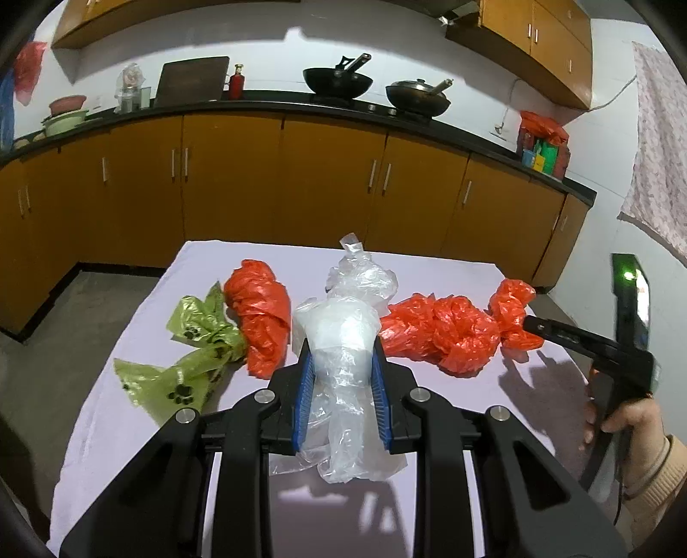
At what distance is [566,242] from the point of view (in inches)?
50.10

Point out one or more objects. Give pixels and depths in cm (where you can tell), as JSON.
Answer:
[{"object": "green paw-print bag", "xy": [185, 368], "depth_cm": 13.8}, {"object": "large orange bag", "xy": [446, 335], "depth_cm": 23.8}, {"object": "white table", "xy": [128, 421]}, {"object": "clear plastic bag", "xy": [338, 343]}]

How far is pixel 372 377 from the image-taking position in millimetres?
97

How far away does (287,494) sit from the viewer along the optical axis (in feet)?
0.43

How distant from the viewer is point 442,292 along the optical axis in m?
0.38

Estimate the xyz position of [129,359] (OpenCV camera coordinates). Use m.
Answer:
(-0.200, 0.075, 0.179)

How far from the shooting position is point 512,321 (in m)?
0.28

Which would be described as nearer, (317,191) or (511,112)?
(317,191)

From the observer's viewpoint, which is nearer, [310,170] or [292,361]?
[292,361]

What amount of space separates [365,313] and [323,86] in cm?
113.9

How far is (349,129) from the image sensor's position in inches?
32.81

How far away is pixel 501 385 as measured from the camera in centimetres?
23.7

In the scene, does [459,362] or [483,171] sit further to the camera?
[483,171]

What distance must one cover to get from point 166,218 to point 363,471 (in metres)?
1.13

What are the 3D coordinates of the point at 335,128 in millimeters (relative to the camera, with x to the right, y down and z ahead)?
(-25, -528, 826)

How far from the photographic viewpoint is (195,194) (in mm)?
859

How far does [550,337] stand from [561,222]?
156.3 centimetres

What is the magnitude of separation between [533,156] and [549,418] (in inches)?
70.80
